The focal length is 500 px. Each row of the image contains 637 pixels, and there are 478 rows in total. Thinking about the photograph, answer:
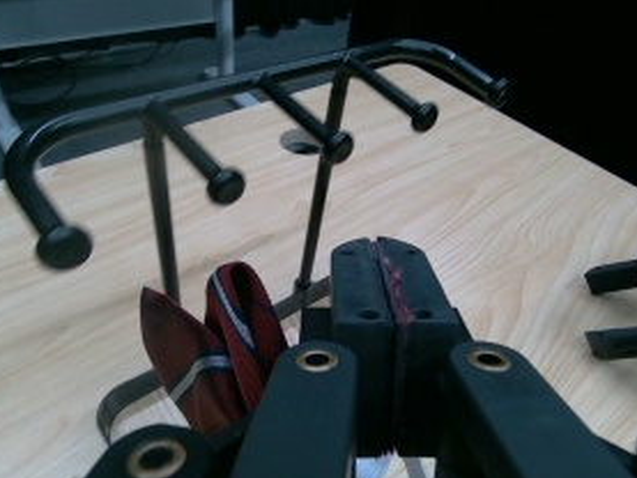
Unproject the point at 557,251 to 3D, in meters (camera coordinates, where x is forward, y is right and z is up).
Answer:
(0.430, 0.208, -0.011)

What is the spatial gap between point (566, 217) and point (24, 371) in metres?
0.454

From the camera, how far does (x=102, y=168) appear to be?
1.454 feet

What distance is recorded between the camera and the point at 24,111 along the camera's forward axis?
1623 millimetres

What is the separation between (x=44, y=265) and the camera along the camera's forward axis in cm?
12.2

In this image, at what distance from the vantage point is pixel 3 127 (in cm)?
148.0

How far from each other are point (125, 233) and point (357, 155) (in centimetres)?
23.5

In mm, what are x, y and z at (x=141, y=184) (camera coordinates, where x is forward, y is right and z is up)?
(434, -153, 46)

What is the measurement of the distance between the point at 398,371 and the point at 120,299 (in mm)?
303

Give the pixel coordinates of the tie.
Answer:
[221,332]

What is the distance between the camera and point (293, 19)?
7.584 feet

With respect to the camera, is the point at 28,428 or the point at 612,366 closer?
the point at 28,428

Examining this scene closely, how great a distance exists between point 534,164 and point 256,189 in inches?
11.75

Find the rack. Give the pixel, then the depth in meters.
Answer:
[290, 111], 0.180 meters

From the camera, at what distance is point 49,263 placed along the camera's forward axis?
122mm

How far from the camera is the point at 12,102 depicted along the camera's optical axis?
165.9cm

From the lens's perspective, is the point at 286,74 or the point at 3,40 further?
the point at 3,40

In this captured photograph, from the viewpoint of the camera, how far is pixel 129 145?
1.549 ft

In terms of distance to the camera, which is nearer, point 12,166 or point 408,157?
point 12,166
